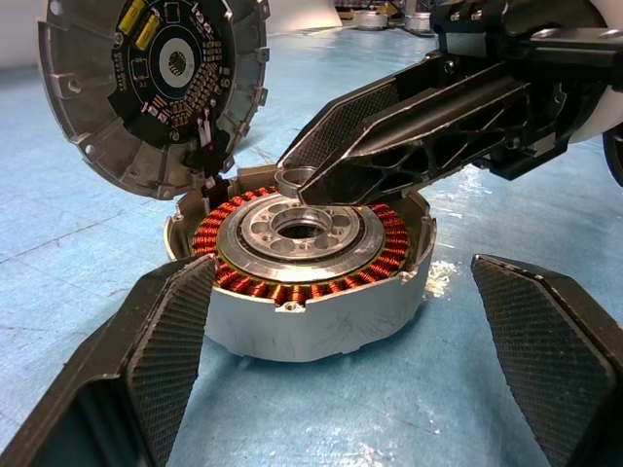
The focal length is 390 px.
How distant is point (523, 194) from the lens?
0.744 ft

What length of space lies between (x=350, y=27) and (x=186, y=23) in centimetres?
111.6

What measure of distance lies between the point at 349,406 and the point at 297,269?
0.043 meters

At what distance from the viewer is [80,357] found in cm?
6.1

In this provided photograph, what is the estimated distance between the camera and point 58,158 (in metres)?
0.267

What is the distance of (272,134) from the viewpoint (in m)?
0.312

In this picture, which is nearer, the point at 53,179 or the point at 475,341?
the point at 475,341

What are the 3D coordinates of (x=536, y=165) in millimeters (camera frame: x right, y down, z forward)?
(75, -24, 129)

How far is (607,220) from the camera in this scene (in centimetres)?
20.3

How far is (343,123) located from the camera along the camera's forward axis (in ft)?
0.437

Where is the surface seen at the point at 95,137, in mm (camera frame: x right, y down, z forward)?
(-61, -28, 107)

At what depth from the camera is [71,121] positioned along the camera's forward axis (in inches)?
3.91

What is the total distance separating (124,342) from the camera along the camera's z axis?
63 mm

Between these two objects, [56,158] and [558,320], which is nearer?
[558,320]

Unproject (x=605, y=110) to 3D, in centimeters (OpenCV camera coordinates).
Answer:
(9.2, -4.0, 12.0)

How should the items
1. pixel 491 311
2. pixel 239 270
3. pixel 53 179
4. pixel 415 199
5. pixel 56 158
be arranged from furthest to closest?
pixel 56 158
pixel 53 179
pixel 415 199
pixel 239 270
pixel 491 311

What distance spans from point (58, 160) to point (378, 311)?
0.854ft

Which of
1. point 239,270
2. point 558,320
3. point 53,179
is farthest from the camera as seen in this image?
point 53,179

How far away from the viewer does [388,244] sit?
0.134m

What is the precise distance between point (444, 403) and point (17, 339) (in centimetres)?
14.1

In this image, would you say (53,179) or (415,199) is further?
(53,179)

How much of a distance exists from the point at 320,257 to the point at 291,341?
30 mm

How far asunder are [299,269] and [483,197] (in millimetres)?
149
